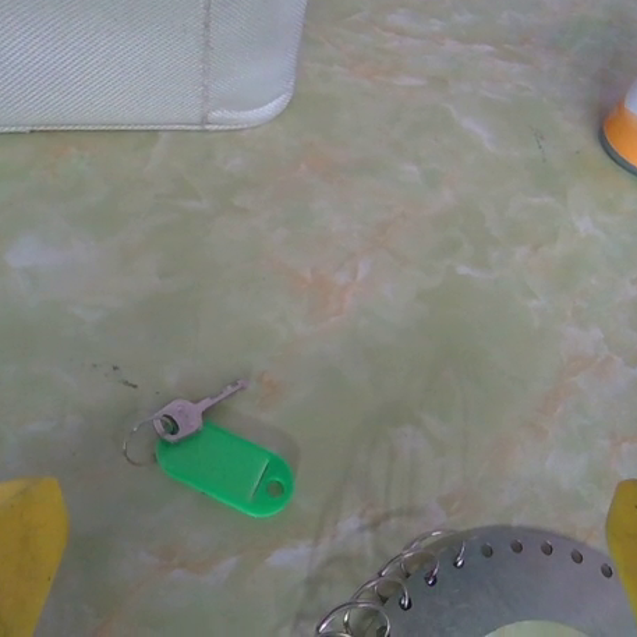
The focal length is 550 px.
- If someone wants the gripper to back off from the small silver key at pixel (179, 420), which way, left or right, should they move it in the camera's view?
= right
- If air were blown at the small silver key at pixel (179, 420) from the outside inward toward the photo's middle, which way would the small silver key at pixel (179, 420) be pushed, right or left?
= right
